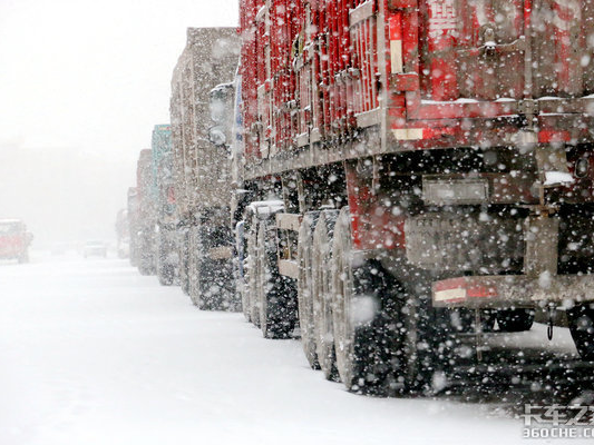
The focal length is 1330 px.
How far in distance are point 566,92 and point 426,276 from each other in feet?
6.01

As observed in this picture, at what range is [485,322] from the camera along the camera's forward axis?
13.7m

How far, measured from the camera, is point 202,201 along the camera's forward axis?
2077 centimetres

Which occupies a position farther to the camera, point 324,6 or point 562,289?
point 324,6

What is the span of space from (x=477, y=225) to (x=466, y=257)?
22cm

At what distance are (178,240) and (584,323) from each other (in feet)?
57.4

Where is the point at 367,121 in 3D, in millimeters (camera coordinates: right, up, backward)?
(459, 660, -8691)

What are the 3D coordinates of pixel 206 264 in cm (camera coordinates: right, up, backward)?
(-145, -67, -2133)

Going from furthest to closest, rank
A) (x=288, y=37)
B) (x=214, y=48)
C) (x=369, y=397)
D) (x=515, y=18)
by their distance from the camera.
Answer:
(x=214, y=48) > (x=288, y=37) > (x=369, y=397) > (x=515, y=18)

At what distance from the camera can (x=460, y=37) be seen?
8125 mm

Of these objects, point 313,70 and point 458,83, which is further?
point 313,70

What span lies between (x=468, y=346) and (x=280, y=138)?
9.79ft

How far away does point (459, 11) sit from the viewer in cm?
814

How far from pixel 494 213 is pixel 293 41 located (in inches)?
161

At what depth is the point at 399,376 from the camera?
31.8 feet

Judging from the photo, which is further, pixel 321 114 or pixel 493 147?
pixel 321 114

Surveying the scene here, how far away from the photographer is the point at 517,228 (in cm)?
835

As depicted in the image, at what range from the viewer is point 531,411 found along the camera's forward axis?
9019 millimetres

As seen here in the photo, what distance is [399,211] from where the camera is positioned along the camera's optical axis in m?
9.06

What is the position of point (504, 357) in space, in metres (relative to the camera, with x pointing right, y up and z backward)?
(1.99, -1.30, -12.79)

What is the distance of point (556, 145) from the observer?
8.07 m

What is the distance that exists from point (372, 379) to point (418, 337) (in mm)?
482

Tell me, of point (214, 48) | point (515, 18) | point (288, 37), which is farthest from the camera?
point (214, 48)
